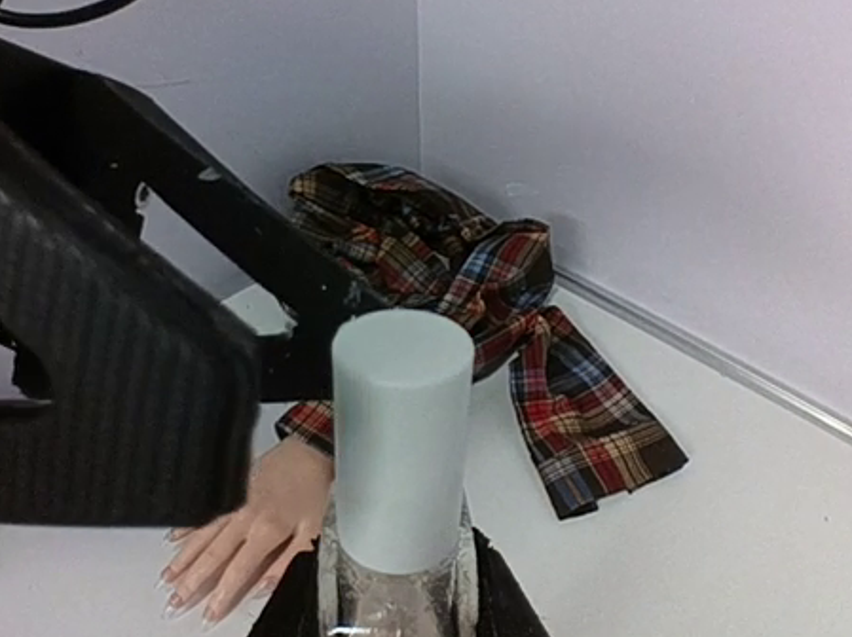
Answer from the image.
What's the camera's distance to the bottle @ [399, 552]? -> 7.1cm.
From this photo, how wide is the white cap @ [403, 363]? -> 1.4cm.
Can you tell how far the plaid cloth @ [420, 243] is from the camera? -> 67.3cm.
